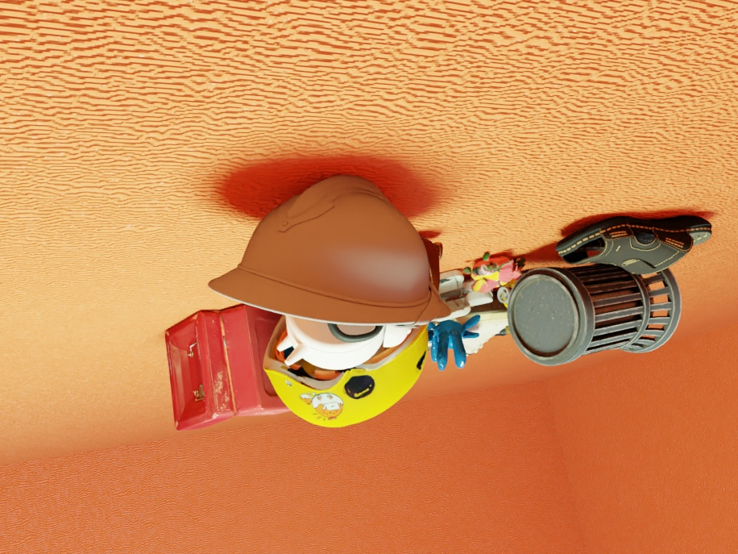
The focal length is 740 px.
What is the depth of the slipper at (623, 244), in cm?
102.1
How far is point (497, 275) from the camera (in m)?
1.047
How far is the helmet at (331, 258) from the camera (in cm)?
67.9
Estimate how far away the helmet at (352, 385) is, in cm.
103.4
